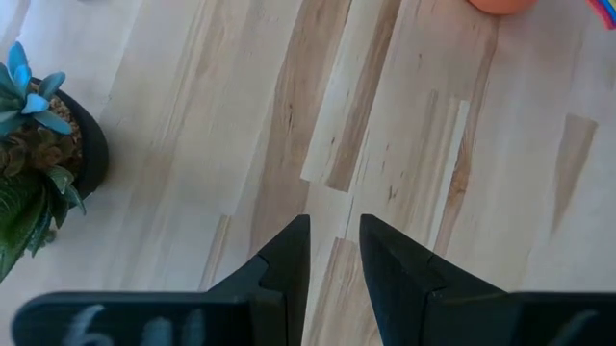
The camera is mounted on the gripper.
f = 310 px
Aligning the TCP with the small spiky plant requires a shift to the left.
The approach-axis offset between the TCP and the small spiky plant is 70 mm.
